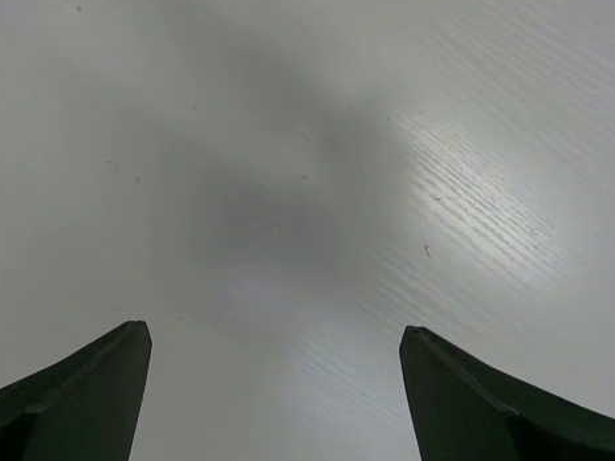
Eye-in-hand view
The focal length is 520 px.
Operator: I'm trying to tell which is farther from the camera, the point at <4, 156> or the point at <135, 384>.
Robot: The point at <4, 156>.
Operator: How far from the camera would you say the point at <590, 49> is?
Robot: 25.1 centimetres.
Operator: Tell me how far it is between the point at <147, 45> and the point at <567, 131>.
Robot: 21.2 centimetres.
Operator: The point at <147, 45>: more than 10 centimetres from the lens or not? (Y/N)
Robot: Y.
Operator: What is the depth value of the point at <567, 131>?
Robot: 25.9 centimetres.
